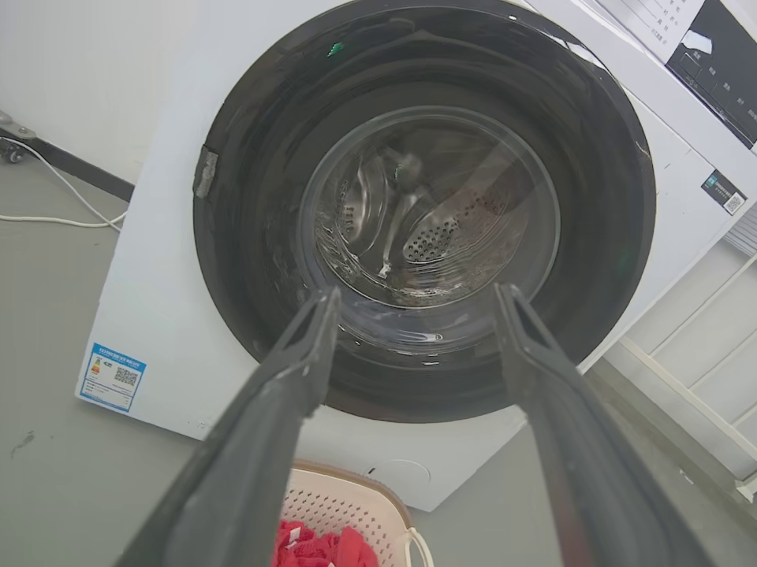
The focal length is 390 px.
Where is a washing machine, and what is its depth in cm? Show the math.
Position in the image: (416, 150)
Opposite edges: (158, 125), (668, 285)
Apparent size = sqrt((668 - 158)^2 + (285 - 125)^2) = 535 px
Actual size ≈ 61.3 cm
Distance = focal length * actual size / apparent size = 390 * 61.3 / 535 = 44.7 cm
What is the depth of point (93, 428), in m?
0.539
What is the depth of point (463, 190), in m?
0.469
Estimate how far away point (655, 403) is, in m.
1.780
